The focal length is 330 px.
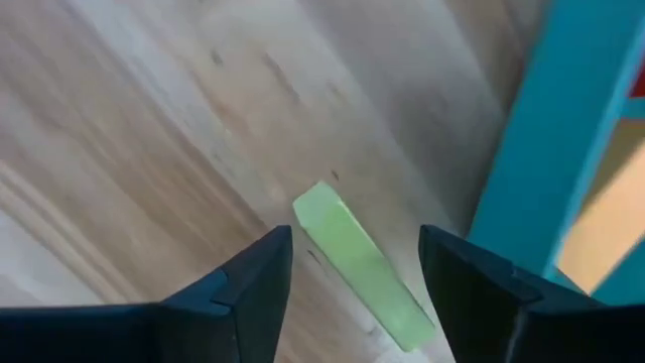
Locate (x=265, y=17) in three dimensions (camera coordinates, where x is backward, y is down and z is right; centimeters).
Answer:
(-11.3, -5.7, -2.2)

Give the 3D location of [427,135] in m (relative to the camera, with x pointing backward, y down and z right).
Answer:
(-0.134, -0.019, 0.040)

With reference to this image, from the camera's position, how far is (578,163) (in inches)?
3.77

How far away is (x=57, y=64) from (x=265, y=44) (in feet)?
0.22

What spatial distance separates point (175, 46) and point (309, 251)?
0.292ft

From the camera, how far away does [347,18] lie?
118 millimetres

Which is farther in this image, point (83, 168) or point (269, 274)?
point (83, 168)

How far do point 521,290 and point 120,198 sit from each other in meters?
0.12

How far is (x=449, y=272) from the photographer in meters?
0.08

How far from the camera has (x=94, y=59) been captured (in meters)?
0.10

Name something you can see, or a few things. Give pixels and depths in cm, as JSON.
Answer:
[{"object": "pale green bar-shaped block", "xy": [360, 266], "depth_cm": 10.6}]

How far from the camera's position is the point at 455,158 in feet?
0.46

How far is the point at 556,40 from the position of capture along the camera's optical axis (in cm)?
11.5

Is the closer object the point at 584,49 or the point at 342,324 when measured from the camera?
the point at 584,49

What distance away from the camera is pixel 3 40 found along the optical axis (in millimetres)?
99

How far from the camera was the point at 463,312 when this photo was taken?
78 mm

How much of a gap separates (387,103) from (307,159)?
3.8 centimetres

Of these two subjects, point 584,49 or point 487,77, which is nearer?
point 584,49
